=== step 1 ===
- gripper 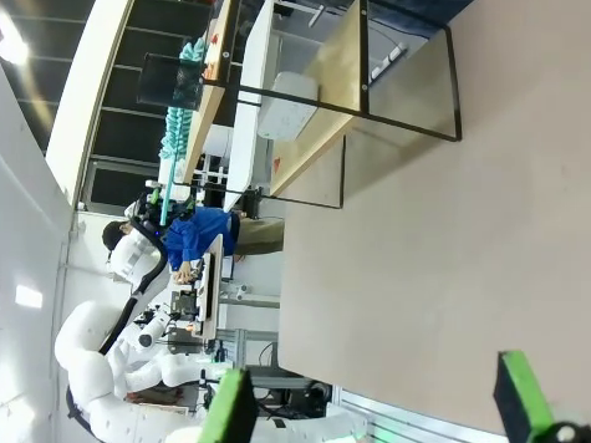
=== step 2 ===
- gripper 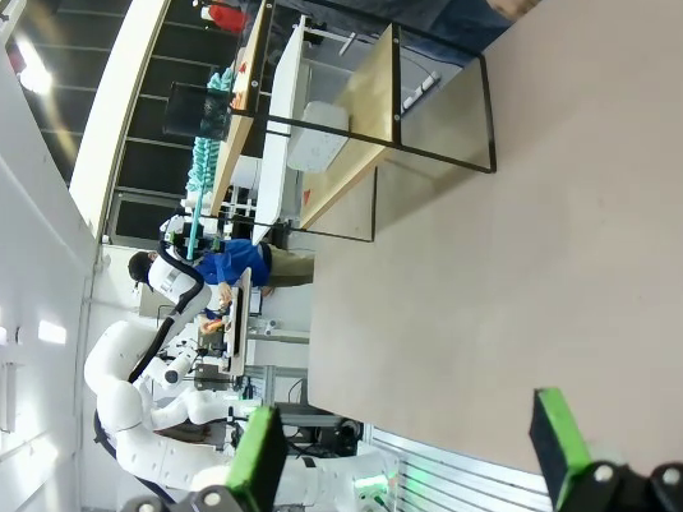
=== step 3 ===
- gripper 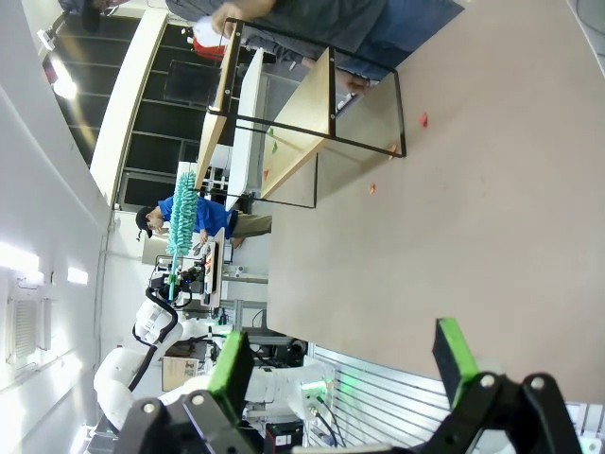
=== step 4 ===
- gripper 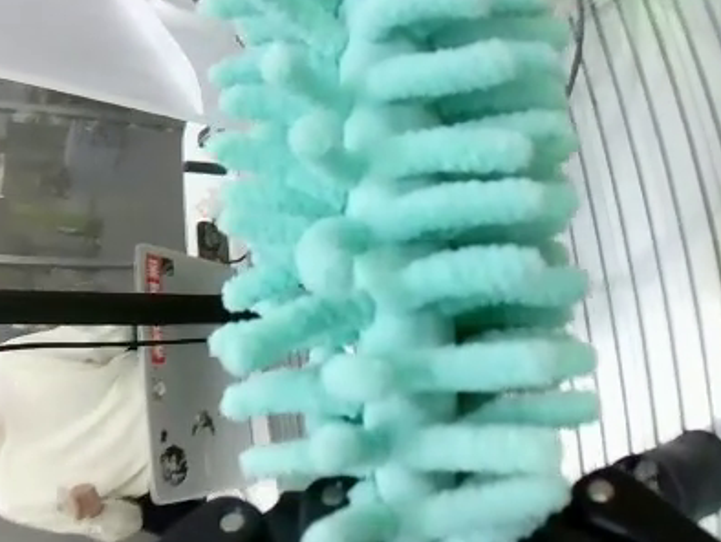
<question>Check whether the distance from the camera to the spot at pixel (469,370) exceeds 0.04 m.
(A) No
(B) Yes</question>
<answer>(B)</answer>
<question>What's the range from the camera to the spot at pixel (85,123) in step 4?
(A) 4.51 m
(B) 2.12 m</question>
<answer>(B)</answer>
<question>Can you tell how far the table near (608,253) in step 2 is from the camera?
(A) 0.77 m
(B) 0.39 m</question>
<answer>(B)</answer>
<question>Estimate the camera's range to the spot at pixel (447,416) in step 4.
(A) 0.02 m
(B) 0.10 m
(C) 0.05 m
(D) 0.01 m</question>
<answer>(B)</answer>
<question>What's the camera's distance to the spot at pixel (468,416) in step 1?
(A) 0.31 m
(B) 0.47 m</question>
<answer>(B)</answer>
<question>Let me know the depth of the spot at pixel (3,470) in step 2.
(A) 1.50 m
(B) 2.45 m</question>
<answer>(B)</answer>
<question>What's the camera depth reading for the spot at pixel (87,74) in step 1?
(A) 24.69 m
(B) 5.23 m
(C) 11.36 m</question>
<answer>(B)</answer>
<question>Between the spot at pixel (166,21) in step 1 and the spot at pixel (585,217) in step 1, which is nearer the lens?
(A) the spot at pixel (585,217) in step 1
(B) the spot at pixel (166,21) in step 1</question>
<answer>(A)</answer>
